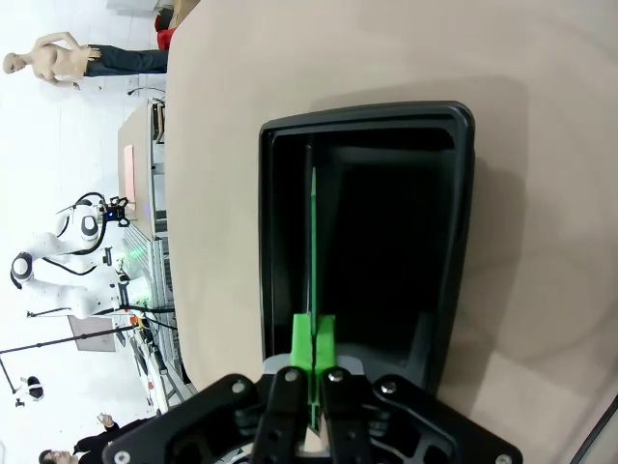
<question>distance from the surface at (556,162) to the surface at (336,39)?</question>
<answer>The distance is about 146 mm.</answer>
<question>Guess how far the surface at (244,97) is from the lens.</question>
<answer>About 280 mm from the camera.</answer>
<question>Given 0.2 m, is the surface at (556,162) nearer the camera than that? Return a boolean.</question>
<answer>true</answer>
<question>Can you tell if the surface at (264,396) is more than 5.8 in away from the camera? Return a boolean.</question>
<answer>false</answer>
